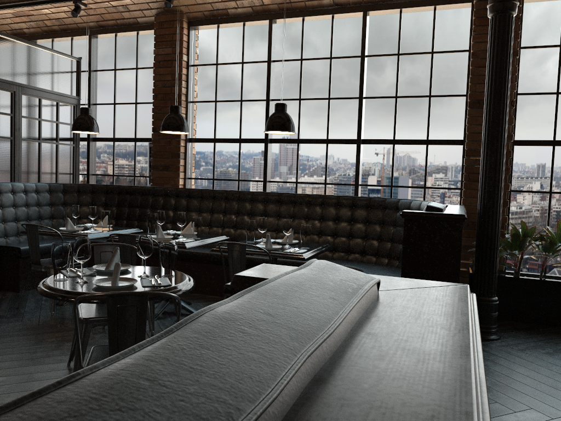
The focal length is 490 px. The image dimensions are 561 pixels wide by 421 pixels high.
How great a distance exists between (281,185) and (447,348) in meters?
5.86

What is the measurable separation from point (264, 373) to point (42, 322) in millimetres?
4584

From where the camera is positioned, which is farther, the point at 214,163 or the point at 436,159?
the point at 214,163

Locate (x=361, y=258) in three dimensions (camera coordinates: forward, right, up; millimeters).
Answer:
(5391, 903, -532)

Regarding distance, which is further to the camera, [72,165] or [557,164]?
[72,165]

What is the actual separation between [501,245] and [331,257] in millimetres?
1783

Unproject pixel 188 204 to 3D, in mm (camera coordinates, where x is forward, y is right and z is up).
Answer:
(6259, -1189, 74)

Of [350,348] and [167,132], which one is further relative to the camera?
[167,132]

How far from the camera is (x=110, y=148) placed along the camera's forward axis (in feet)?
24.2

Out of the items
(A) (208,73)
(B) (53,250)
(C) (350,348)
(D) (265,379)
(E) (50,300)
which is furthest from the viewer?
(A) (208,73)

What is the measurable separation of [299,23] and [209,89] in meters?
1.51

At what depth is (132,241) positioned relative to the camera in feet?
13.5

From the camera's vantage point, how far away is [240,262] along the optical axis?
12.5 feet

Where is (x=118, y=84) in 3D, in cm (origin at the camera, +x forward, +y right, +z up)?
(728, -242, 189)

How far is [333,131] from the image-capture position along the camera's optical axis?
6152mm

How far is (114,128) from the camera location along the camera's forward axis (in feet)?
24.0

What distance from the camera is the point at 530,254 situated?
214 inches

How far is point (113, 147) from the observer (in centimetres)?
734

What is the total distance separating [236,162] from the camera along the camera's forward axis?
6.64 metres

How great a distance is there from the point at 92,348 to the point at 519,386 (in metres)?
2.79

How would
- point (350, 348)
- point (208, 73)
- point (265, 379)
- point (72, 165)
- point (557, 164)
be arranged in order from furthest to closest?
point (72, 165), point (208, 73), point (557, 164), point (350, 348), point (265, 379)

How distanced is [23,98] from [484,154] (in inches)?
225

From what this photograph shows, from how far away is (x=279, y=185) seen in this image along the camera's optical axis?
6.44m
